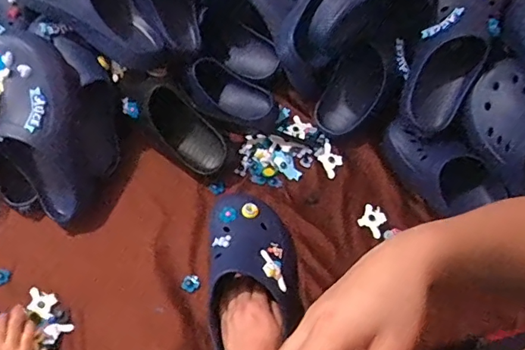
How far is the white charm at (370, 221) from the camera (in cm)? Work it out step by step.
Endpoints: (366, 204), (380, 239)
Actual size ≈ 6.0 cm
Apparent size = √((380 − 366)² + (239 − 204)²) = 38 px
Focal length ≈ 480 px
Depth = focal length × actual size ÷ apparent size = 480 × 6.0 ÷ 38 = 75.8 cm
